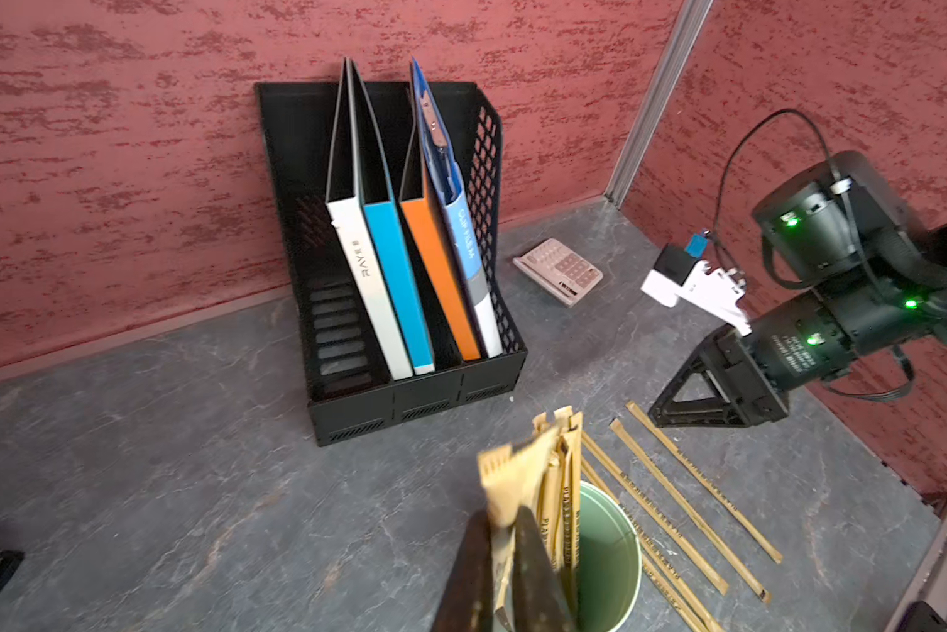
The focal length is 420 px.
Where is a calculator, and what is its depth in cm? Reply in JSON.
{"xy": [566, 275], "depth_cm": 72.3}
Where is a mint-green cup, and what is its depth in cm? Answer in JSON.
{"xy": [608, 555], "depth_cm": 37.2}
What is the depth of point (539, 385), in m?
0.599
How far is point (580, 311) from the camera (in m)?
0.706
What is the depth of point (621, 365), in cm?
65.1
